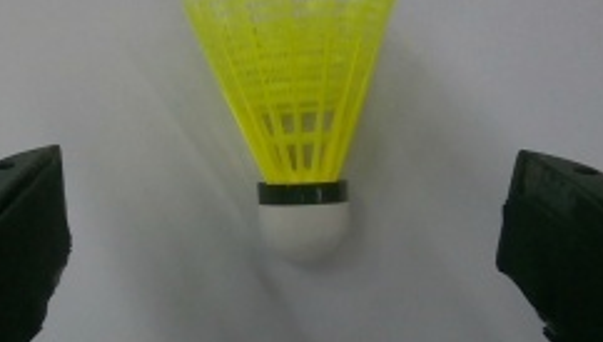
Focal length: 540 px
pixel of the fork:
Not in view
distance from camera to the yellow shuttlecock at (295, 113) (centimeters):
15
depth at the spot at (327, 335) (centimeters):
17
